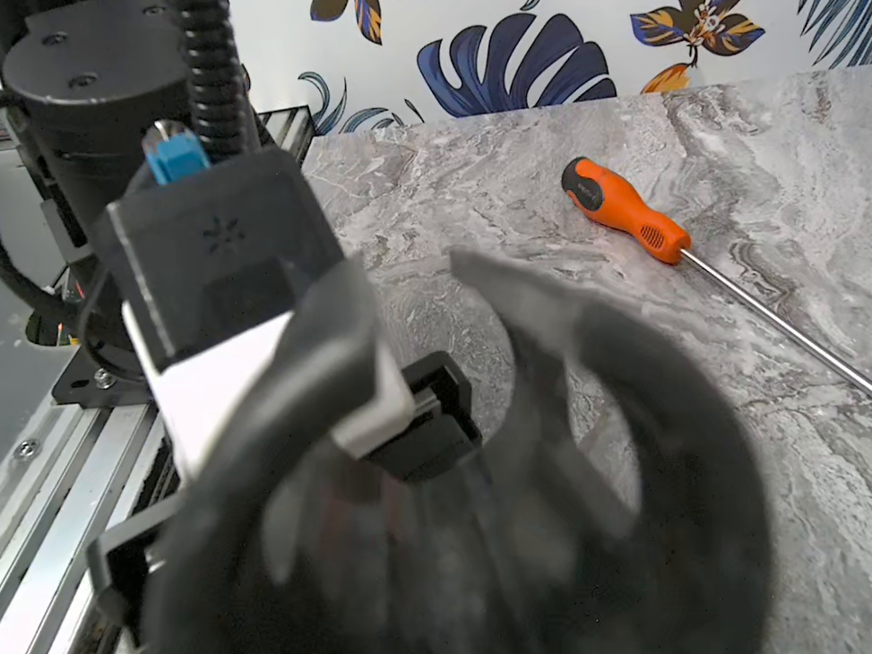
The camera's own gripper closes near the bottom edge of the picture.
the orange-handled screwdriver distance from lens ... 42.6 cm
left or right from the fingertips to the orange-handled screwdriver ... Right
